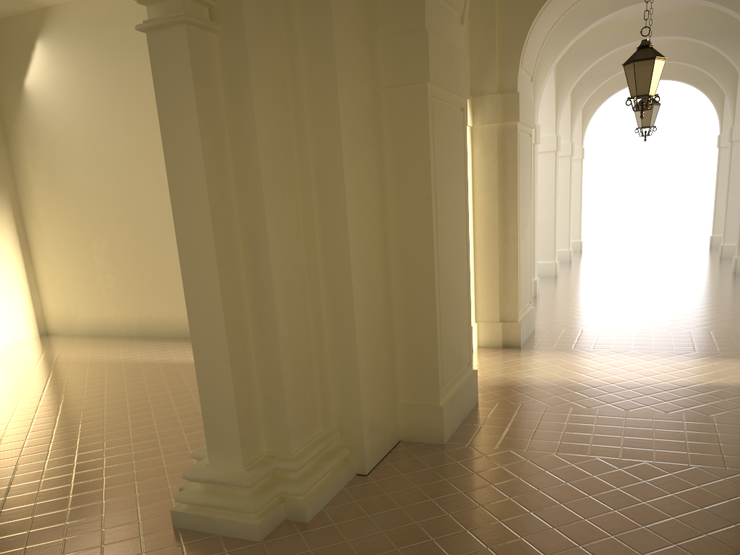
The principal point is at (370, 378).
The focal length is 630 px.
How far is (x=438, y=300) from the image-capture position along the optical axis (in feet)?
21.2

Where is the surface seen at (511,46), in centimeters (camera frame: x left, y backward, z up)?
(-213, -956, 501)

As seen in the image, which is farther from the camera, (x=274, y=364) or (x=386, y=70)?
(x=386, y=70)

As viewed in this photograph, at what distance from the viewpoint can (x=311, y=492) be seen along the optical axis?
549 cm

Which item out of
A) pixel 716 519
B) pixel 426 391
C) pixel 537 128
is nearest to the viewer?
pixel 716 519

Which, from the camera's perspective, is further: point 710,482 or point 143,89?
point 143,89

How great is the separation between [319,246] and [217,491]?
2.31 m

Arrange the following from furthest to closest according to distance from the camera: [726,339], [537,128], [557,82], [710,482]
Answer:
[557,82]
[537,128]
[726,339]
[710,482]

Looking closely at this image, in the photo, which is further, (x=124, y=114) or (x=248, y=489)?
(x=124, y=114)

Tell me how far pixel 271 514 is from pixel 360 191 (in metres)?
2.94

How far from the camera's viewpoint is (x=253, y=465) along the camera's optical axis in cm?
533

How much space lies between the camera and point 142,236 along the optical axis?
13.3m

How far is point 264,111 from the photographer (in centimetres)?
482

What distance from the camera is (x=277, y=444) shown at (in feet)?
18.0

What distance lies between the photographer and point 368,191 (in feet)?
19.2

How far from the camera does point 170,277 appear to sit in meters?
13.3

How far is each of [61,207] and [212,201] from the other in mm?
11037

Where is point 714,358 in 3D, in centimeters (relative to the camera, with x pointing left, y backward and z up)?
(-505, -927, 30)

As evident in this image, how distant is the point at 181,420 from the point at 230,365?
344cm

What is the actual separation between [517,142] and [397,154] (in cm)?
453

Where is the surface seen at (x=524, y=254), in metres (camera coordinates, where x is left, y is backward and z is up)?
(-2.65, -10.87, 2.13)

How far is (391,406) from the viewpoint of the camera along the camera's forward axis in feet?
21.8

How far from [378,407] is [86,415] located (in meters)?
4.57
